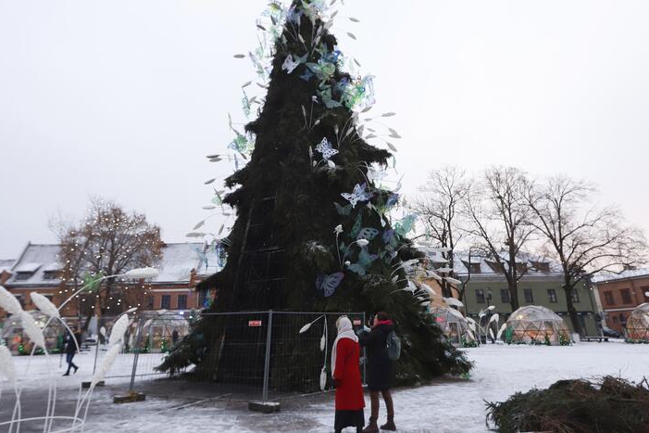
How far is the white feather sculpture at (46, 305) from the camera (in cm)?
231.8
